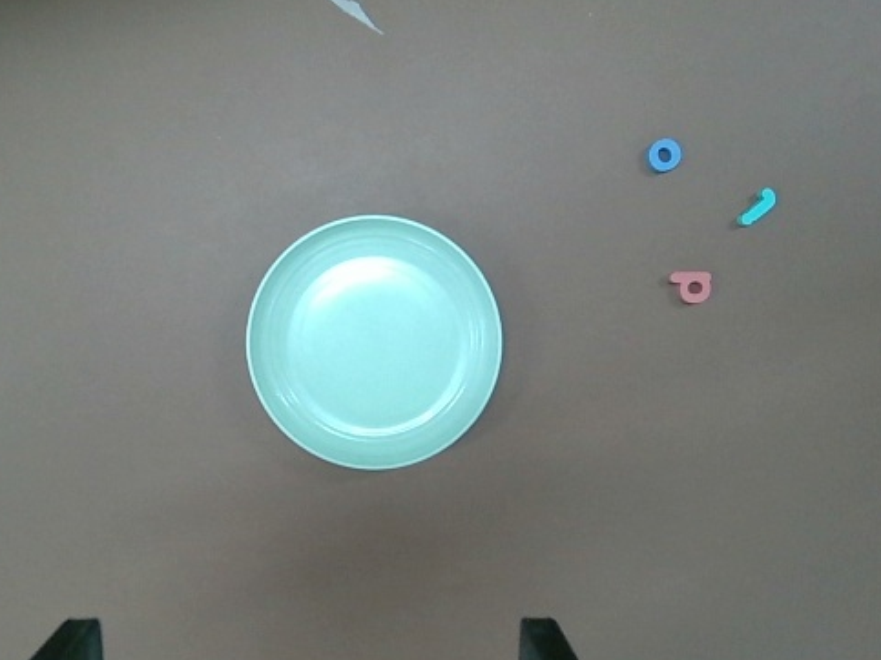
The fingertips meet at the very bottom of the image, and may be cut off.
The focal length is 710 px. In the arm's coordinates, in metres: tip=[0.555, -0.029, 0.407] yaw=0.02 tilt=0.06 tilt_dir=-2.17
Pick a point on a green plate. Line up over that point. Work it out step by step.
Green plate: pixel (374, 343)
Where the gripper would land: (361, 377)
Error right in the picture ~ 0.012 m
Error up in the picture ~ 0.027 m
Picture right, in the arm's axes = (cos(yaw), sin(yaw)) = (cos(0.02), sin(0.02)) = (1.000, 0.020)
Picture up, in the arm's axes = (-sin(yaw), cos(yaw)) = (-0.020, 1.000)
Move = error right * picture right + error up * picture up = 0.012 * (1.000, 0.020) + 0.027 * (-0.020, 1.000) = (0.011, 0.027) m
Target = tip + move = (0.555, -0.029) + (0.011, 0.027) = (0.566, -0.002) m
Length of the move = sqrt(0.011**2 + 0.027**2) = 0.029 m
Lined up already (within 0.02 m)? 0.029 >= 0.02, so no
